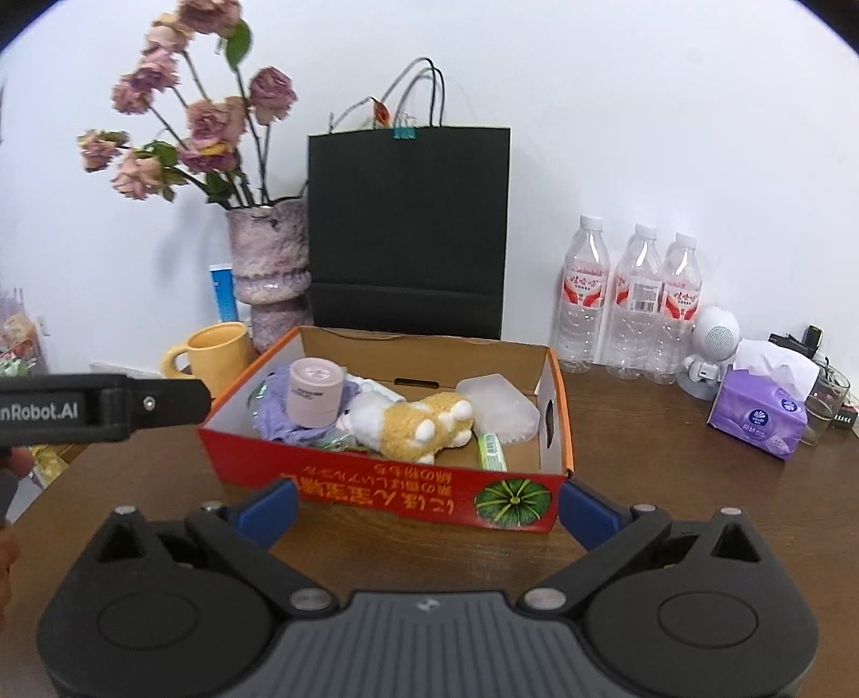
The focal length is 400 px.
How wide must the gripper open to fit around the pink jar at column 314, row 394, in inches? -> 2.1 inches.
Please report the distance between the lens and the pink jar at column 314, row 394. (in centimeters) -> 36.7 centimeters.
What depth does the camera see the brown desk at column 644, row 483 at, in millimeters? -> 361 millimeters.
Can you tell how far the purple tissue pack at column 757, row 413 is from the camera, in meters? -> 0.377 meters.
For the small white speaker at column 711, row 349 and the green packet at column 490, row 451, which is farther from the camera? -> The small white speaker.
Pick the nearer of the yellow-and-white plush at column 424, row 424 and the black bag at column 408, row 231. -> The yellow-and-white plush.
